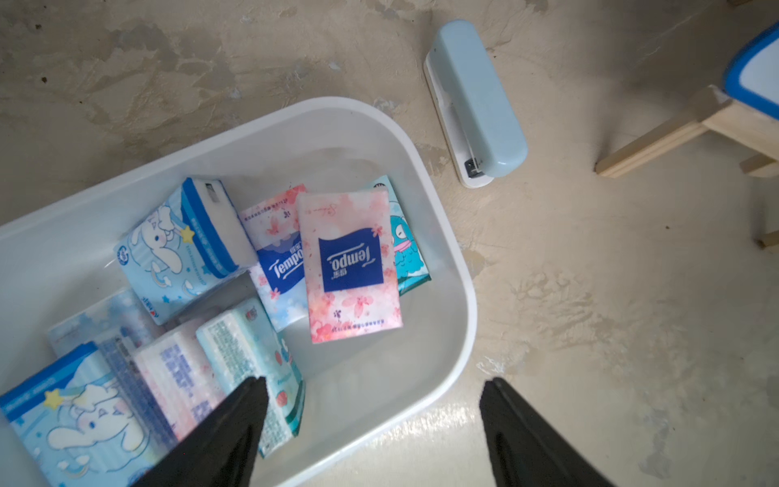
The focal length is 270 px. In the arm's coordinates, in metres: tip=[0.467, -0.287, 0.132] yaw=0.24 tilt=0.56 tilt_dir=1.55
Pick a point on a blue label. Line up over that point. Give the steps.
Blue label: at (353, 252)
Spot straight below the gripper: (361, 340)
Gap right in the picture ≈ -0.005 m
Gap up in the picture ≈ 0.046 m
Picture right, in the arm's axes = (cos(yaw), sin(yaw)) = (cos(0.24), sin(0.24)) = (0.971, 0.238)
Picture up, in the arm's axes = (-sin(yaw), cos(yaw)) = (-0.238, 0.971)
Move = gap right * picture right + gap up * picture up = -0.005 * (0.971, 0.238) + 0.046 * (-0.238, 0.971) = (-0.016, 0.043) m
Target = tip + move = (0.467, -0.287) + (-0.016, 0.043) = (0.451, -0.244) m
Length of the move = sqrt((-0.016)^2 + 0.043^2) = 0.046 m
Already lined up (within 0.02 m)? 0.046 >= 0.02, so no
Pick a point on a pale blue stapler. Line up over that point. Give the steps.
Pale blue stapler: at (485, 137)
Spot straight below the gripper: (361, 340)
Gap right in the picture ≈ 0.079 m
Gap up in the picture ≈ 0.114 m
Picture right, in the arm's axes = (cos(yaw), sin(yaw)) = (cos(0.24), sin(0.24)) = (0.971, 0.238)
Picture up, in the arm's axes = (-sin(yaw), cos(yaw)) = (-0.238, 0.971)
Move = gap right * picture right + gap up * picture up = 0.079 * (0.971, 0.238) + 0.114 * (-0.238, 0.971) = (0.050, 0.129) m
Target = tip + move = (0.467, -0.287) + (0.050, 0.129) = (0.517, -0.158) m
Length of the move = sqrt(0.050^2 + 0.129^2) = 0.138 m
Already lined up (within 0.02 m)? 0.138 >= 0.02, so no
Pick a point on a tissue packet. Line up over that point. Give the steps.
Tissue packet: at (244, 347)
Spot straight below the gripper: (361, 340)
Gap right in the picture ≈ -0.061 m
Gap up in the picture ≈ -0.001 m
Picture right, in the arm's axes = (cos(yaw), sin(yaw)) = (cos(0.24), sin(0.24)) = (0.971, 0.238)
Picture up, in the arm's axes = (-sin(yaw), cos(yaw)) = (-0.238, 0.971)
Move = gap right * picture right + gap up * picture up = -0.061 * (0.971, 0.238) + (-0.001) * (-0.238, 0.971) = (-0.059, -0.015) m
Target = tip + move = (0.467, -0.287) + (-0.059, -0.015) = (0.408, -0.302) m
Length of the move = sqrt((-0.059)^2 + (-0.015)^2) = 0.061 m
Already lined up (within 0.02 m)? 0.061 >= 0.02, so no
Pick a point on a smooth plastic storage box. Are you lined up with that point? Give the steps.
Smooth plastic storage box: at (288, 141)
Spot straight below the gripper: (361, 340)
Gap right in the picture ≈ -0.041 m
Gap up in the picture ≈ 0.105 m
Picture right, in the arm's axes = (cos(yaw), sin(yaw)) = (cos(0.24), sin(0.24)) = (0.971, 0.238)
Picture up, in the arm's axes = (-sin(yaw), cos(yaw)) = (-0.238, 0.971)
Move = gap right * picture right + gap up * picture up = -0.041 * (0.971, 0.238) + 0.105 * (-0.238, 0.971) = (-0.065, 0.092) m
Target = tip + move = (0.467, -0.287) + (-0.065, 0.092) = (0.402, -0.195) m
Length of the move = sqrt((-0.065)^2 + 0.092^2) = 0.113 m
Lined up (within 0.02 m)? 0.113 >= 0.02, so no
